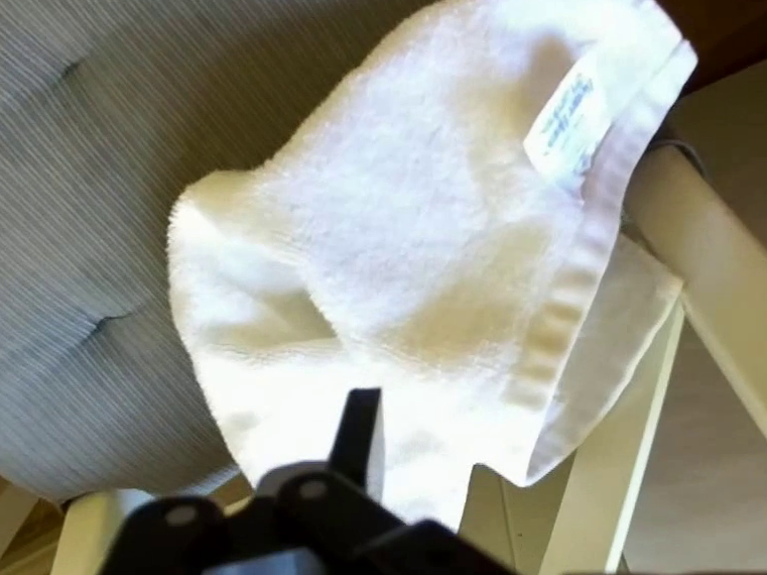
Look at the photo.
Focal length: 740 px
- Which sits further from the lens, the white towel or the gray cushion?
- the gray cushion
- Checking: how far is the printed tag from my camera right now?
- 9.9 inches
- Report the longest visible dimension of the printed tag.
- 1.6 inches
